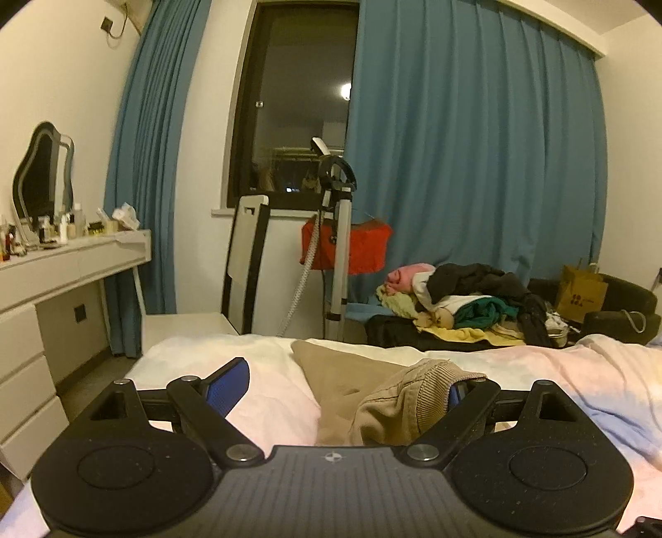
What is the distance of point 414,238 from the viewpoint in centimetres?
151.1

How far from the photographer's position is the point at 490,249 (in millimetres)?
1491

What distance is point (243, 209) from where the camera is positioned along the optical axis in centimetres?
118.5

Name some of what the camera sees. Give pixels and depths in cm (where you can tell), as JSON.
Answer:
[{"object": "dark window", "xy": [297, 104]}, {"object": "mirror", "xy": [41, 169]}, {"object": "garment steamer stand", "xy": [336, 232], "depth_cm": 100.4}, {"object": "tan garment", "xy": [413, 397]}]

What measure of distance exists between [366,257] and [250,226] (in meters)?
0.447

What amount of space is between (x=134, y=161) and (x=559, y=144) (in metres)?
2.432

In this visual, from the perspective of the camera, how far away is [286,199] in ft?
5.180

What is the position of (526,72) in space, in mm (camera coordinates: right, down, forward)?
(1135, -1280, 1204)

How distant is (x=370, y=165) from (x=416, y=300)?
672 millimetres

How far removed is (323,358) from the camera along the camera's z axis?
0.473 meters

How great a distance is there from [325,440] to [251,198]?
98.5 cm

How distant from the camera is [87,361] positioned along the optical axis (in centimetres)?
127.9

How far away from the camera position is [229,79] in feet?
4.366

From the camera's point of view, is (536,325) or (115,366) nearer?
(536,325)

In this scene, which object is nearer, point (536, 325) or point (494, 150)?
point (536, 325)

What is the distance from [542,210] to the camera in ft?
4.683

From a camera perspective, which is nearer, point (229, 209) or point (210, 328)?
point (210, 328)

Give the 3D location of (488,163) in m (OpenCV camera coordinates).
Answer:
(0.818, -0.664, 1.382)
